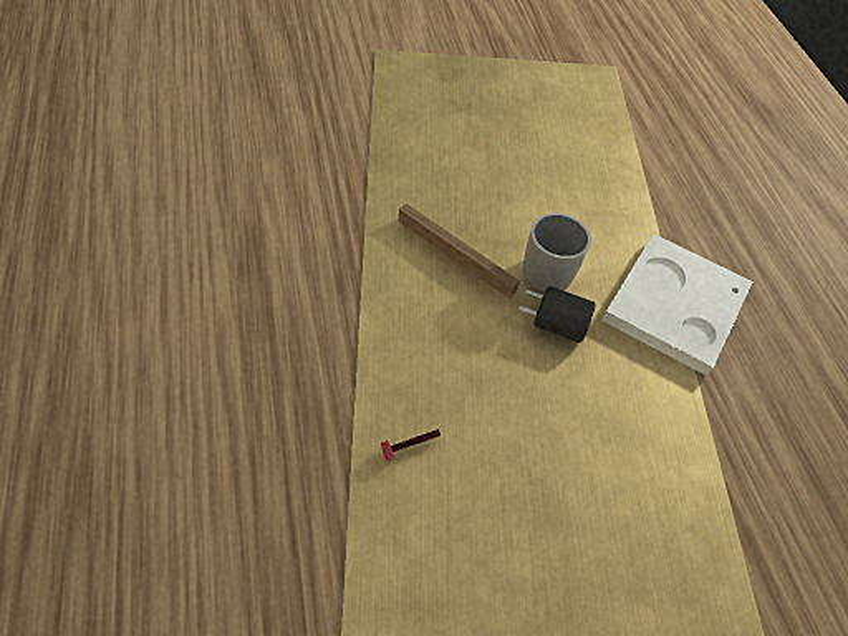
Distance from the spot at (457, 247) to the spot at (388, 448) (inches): 8.0
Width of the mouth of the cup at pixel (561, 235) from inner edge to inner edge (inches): 1.8
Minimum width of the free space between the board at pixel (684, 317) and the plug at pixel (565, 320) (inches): 0.4
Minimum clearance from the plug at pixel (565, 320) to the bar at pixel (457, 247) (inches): 0.3
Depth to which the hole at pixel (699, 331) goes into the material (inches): 0.2
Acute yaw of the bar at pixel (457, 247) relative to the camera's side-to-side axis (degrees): 40
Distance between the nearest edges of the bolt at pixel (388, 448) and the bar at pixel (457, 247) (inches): 5.8
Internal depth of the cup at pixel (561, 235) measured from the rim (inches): 1.9
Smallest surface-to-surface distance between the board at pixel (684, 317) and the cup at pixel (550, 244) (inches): 1.5
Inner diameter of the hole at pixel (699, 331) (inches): 1.2
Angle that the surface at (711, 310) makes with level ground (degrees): 1
